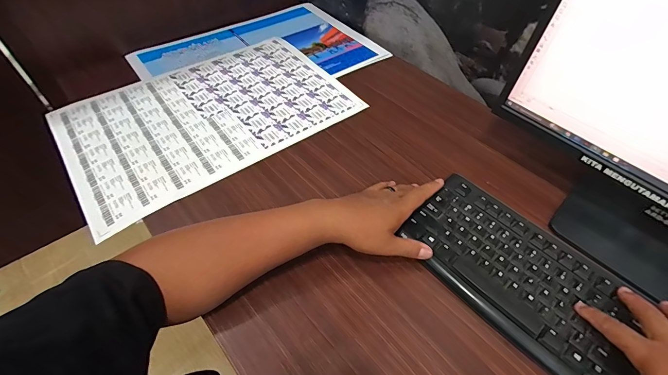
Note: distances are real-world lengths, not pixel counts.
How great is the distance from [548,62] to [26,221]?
102.7cm

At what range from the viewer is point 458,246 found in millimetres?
417

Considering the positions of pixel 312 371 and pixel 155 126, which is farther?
pixel 155 126

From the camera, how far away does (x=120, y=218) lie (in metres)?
0.46

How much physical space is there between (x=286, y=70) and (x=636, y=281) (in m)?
0.68

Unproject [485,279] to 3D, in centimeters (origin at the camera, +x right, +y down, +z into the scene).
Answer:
(18.2, 11.0, 39.3)

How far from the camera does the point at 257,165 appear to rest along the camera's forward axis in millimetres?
528

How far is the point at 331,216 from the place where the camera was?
1.212 ft

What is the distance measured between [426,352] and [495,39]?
53.1 cm

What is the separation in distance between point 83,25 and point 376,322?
2.764ft

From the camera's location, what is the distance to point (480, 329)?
1.206 ft

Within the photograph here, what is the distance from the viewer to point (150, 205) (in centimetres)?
46.5

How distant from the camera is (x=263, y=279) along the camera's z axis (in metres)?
0.39

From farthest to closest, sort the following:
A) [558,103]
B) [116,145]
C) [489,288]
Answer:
[116,145] > [558,103] > [489,288]

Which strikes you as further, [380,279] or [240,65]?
[240,65]

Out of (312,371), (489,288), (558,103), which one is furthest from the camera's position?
(558,103)

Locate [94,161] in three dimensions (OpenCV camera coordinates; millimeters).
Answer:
(-380, -42, 518)

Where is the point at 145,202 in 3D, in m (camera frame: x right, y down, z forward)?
(-0.271, 0.022, 0.469)

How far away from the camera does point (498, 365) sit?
1.126 feet

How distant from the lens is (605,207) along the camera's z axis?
0.47m

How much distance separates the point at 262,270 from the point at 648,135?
1.540ft

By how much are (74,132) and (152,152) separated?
15.7cm

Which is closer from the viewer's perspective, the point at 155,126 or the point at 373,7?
the point at 155,126
